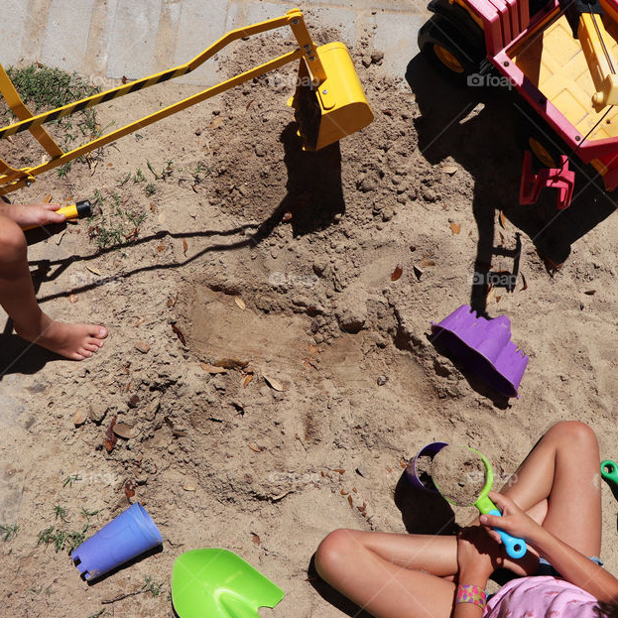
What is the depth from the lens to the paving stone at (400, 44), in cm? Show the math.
Edges: (397, 14), (397, 75)
True size across the line of sight ≈ 29.7 cm
Size in pixels = 75 - 14 = 61 px
Focal length ≈ 630 px
Depth = focal length × true size / size in pixels = 630 × 29.7 / 61 = 306.7 cm
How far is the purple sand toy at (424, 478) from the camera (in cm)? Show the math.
Edges: (436, 441), (425, 491)
True size across the line of sight ≈ 19.7 cm
Size in pixels = √((436 - 425)² + (491 - 441)²) = 51 px
Depth = focal length × true size / size in pixels = 630 × 19.7 / 51 = 243.4 cm
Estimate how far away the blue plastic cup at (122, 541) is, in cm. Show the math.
Edges: (75, 565), (153, 520)
True size across the line of sight ≈ 33.3 cm
Size in pixels = √((153 - 75)² + (565 - 520)²) = 90 px
Depth = focal length × true size / size in pixels = 630 × 33.3 / 90 = 233.1 cm
